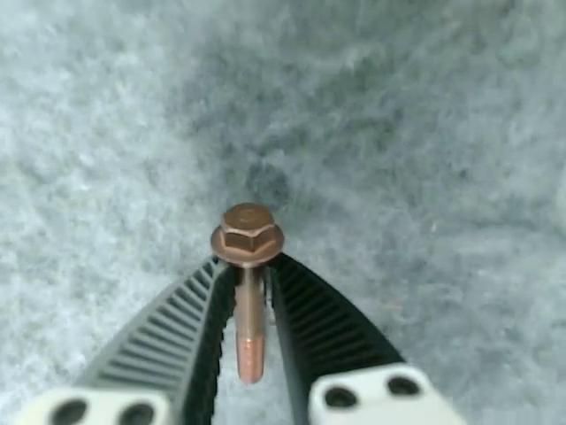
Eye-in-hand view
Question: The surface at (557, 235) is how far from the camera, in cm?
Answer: 13.0 cm

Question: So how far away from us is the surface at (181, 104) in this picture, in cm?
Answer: 11.6 cm

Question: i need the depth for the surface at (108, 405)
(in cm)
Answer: 6.9 cm

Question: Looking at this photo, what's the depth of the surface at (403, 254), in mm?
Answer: 134 mm

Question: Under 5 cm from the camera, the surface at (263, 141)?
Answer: no

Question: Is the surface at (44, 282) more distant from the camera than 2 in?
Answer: yes

